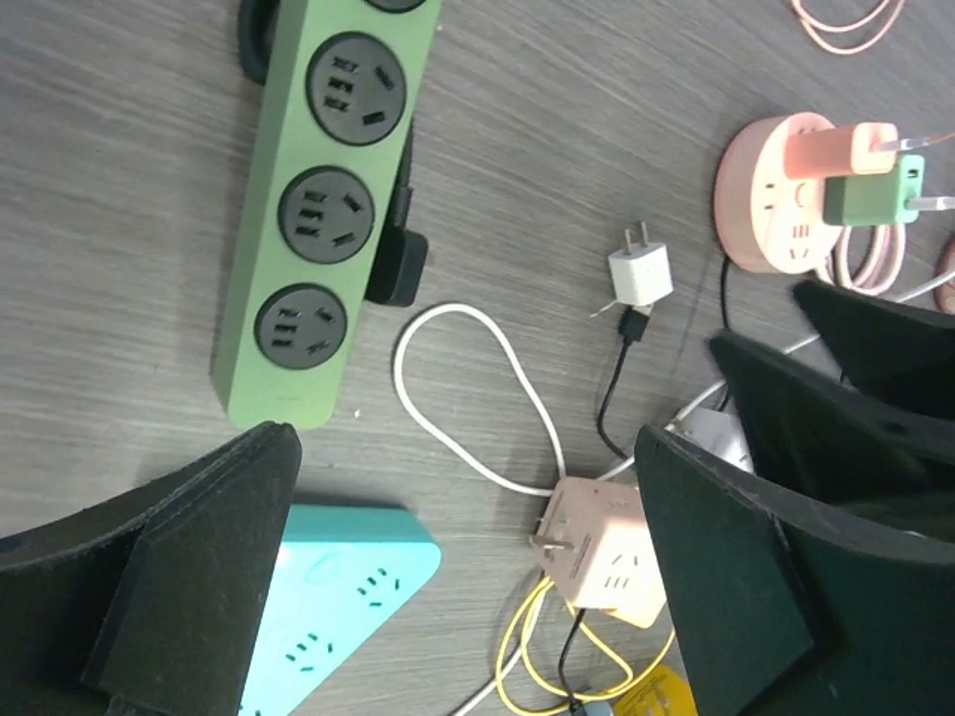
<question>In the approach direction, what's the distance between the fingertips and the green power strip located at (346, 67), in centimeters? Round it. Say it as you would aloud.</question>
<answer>Twelve centimetres.</answer>
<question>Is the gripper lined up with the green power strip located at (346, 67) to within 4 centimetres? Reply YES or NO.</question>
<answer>NO.</answer>
